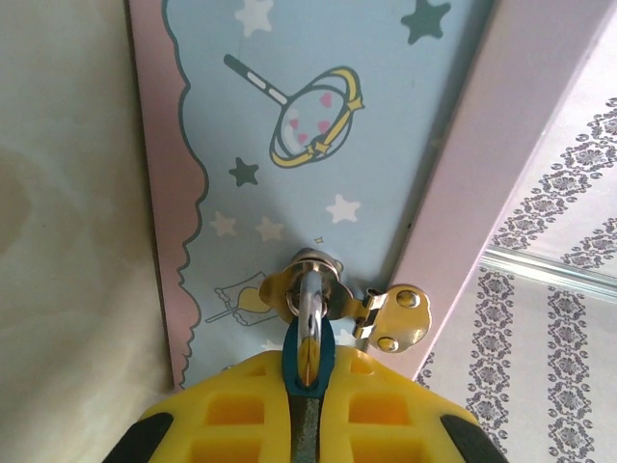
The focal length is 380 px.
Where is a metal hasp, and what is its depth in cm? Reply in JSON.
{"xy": [392, 318], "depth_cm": 9.5}
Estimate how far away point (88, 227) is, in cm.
7.8
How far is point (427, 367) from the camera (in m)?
0.680
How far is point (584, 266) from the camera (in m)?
0.734
